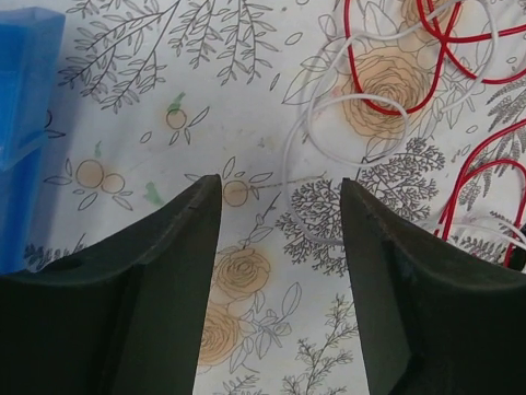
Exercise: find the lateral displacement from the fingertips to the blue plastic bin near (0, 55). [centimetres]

Left: 6.7 cm

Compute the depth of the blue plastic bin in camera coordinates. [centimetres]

10.2 cm

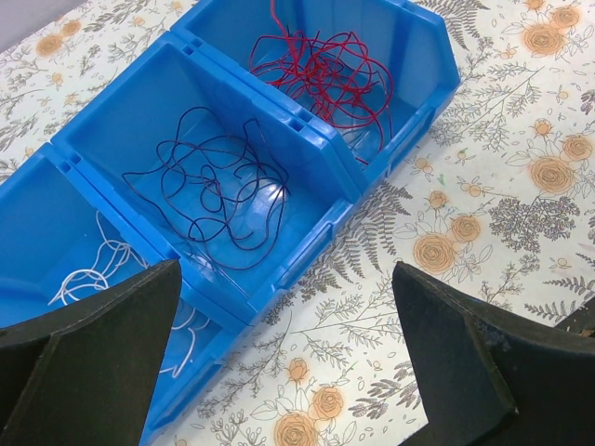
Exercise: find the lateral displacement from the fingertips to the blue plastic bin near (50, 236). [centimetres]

Left: 24.9 cm

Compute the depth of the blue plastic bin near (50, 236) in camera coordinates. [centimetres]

37.7 cm

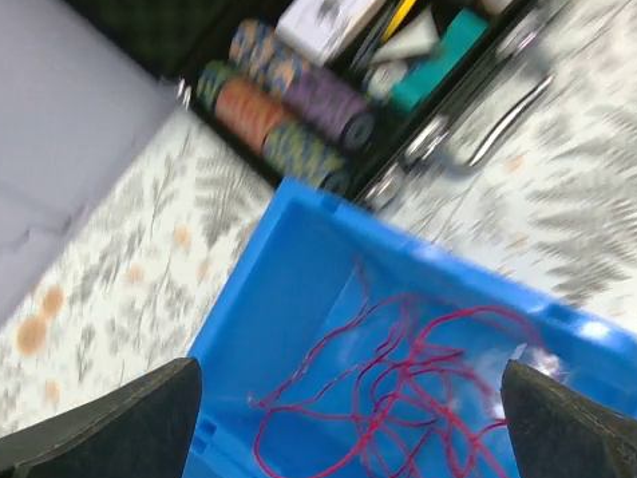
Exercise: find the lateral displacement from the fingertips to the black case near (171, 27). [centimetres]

Left: 15.5 cm

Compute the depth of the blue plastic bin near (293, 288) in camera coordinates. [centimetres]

34.5 cm

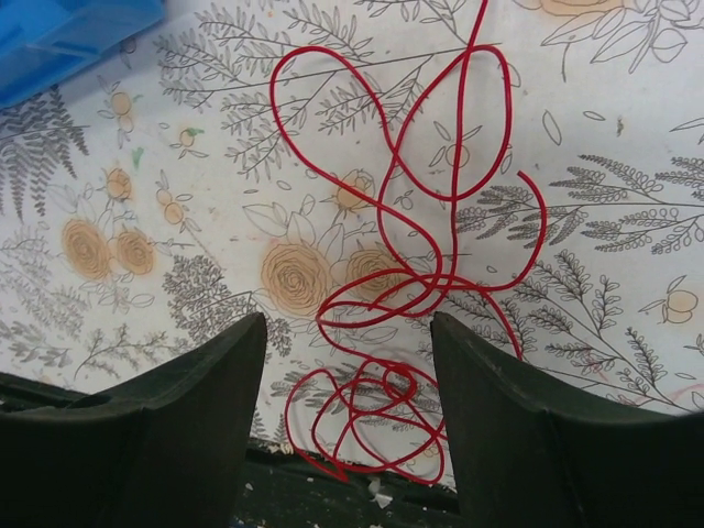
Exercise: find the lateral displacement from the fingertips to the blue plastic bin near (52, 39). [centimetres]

Left: 11.2 cm

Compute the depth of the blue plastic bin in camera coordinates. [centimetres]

16.2 cm

